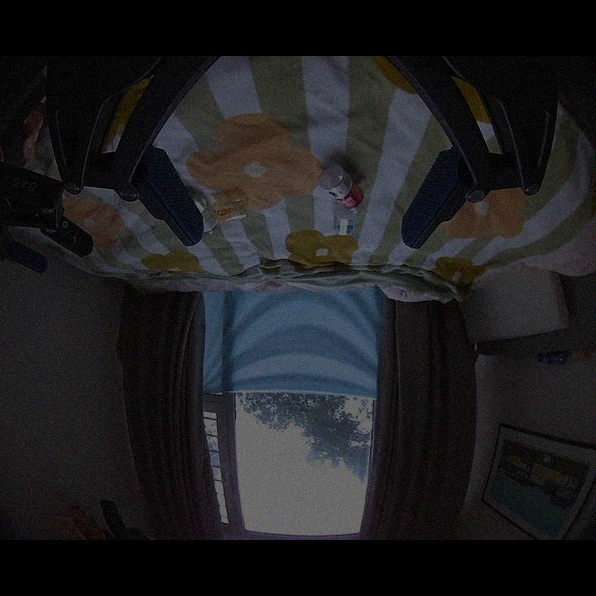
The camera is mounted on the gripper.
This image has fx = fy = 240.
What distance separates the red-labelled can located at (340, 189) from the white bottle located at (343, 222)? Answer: 0.128 m
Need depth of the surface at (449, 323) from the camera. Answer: 1.040 m
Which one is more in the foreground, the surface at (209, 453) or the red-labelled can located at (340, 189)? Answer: The red-labelled can located at (340, 189)
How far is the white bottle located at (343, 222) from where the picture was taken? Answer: 0.542 m
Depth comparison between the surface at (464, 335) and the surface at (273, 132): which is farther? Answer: The surface at (464, 335)
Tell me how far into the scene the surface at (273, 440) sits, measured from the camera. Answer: 1.230 m
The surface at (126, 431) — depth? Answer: 0.918 m
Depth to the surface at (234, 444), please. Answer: 1.199 m
